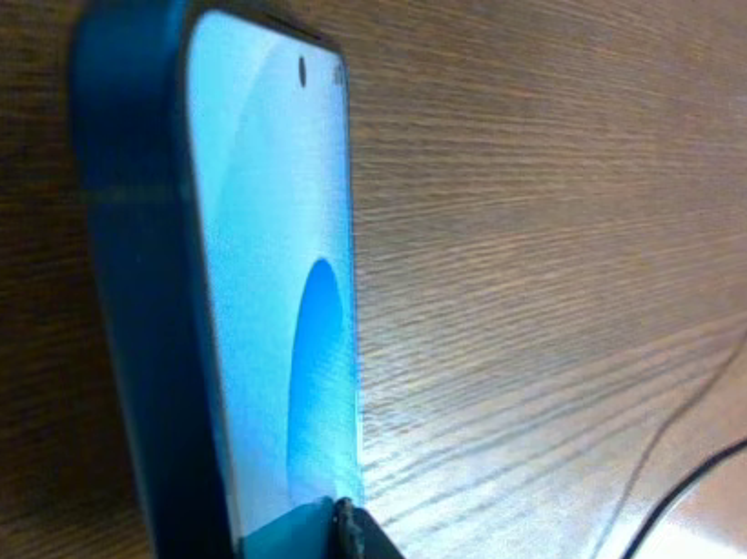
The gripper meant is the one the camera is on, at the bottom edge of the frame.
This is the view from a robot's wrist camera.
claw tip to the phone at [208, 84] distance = 3 inches.
